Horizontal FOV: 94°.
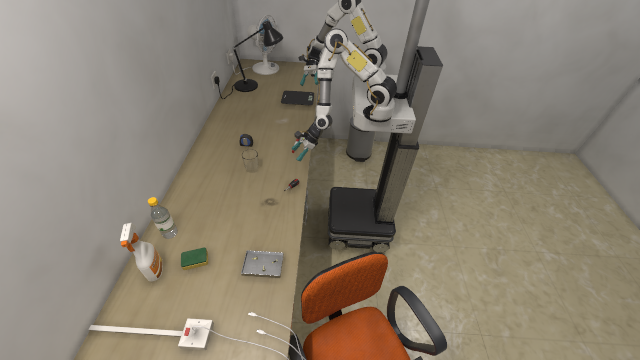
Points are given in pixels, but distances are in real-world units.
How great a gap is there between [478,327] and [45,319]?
6.663 ft

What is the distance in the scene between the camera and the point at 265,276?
3.745 ft

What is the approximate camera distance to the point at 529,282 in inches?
78.97

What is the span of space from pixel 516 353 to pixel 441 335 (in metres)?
0.958

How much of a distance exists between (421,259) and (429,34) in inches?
66.41

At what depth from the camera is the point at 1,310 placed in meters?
0.707

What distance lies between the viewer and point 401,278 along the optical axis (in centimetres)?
198.9

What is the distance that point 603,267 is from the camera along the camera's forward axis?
83.02 inches

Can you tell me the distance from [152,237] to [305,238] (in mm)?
1120

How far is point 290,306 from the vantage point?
3.519ft

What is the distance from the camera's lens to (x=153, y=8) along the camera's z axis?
123.0cm

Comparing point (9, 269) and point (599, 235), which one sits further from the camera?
point (599, 235)

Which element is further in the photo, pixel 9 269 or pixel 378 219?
pixel 378 219

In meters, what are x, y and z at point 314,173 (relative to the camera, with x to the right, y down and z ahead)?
(-0.049, -0.058, 2.658)

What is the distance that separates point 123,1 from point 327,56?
748 mm

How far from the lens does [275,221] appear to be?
1332 millimetres

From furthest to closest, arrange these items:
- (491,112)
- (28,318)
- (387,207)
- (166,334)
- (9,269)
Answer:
(491,112), (387,207), (166,334), (28,318), (9,269)

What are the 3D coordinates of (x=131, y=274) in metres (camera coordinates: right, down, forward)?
(-0.719, 0.360, 1.133)

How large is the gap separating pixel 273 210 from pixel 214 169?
425mm

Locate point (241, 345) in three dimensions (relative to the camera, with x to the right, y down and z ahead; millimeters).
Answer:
(-258, 545, 978)

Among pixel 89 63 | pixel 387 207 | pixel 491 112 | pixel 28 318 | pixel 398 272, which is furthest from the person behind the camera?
pixel 491 112

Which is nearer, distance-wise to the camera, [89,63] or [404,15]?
[89,63]

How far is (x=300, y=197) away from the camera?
56.59 inches
